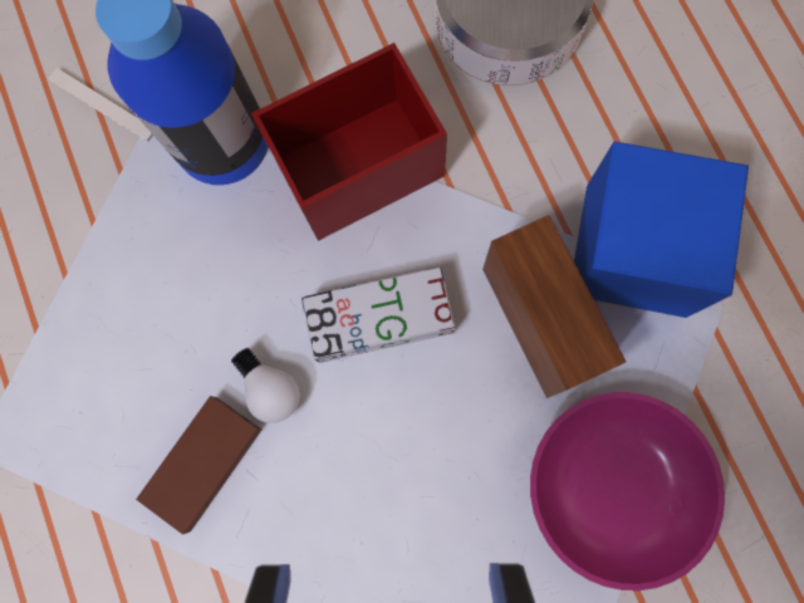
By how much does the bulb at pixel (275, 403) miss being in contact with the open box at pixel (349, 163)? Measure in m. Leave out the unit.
0.068

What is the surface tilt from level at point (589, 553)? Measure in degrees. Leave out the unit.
47

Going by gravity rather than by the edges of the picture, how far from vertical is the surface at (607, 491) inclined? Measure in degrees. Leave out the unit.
90

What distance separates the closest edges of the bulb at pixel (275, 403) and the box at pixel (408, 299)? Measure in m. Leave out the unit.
0.014

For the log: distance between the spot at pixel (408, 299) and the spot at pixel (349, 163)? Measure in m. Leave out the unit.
0.089

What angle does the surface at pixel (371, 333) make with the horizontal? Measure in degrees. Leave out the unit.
0

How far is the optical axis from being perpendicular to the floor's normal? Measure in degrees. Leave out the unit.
79

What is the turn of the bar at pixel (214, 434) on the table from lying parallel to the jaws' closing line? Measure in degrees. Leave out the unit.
56

